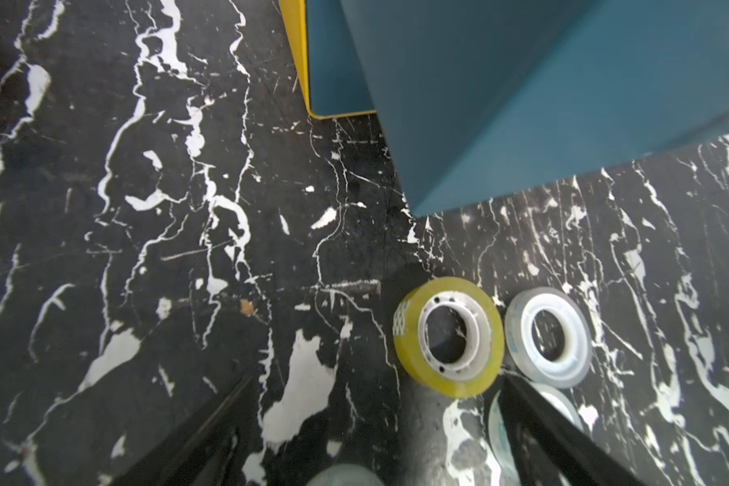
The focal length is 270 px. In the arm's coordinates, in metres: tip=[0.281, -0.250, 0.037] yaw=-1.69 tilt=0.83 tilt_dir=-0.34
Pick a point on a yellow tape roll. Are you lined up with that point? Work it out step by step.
Yellow tape roll: pixel (463, 378)
Going straight down, the gripper lands at: (365, 379)
Gap right in the picture ≈ 0.039 m
Gap up in the picture ≈ 0.001 m
Picture right, in the arm's axes = (cos(yaw), sin(yaw)) = (cos(-1.69), sin(-1.69)) = (-0.119, -0.993)
Picture up, in the arm's axes = (-sin(yaw), cos(yaw)) = (0.993, -0.119)
Move = gap right × picture right + gap up × picture up = 0.039 × (-0.119, -0.993) + 0.001 × (0.993, -0.119) = (-0.004, -0.039) m
Target = tip + move = (0.281, -0.250) + (-0.004, -0.039) = (0.277, -0.289) m
Length of the move = √((-0.004)² + (-0.039)²) = 0.039 m
Lined up (within 0.02 m)? 0.039 ≥ 0.02, so no
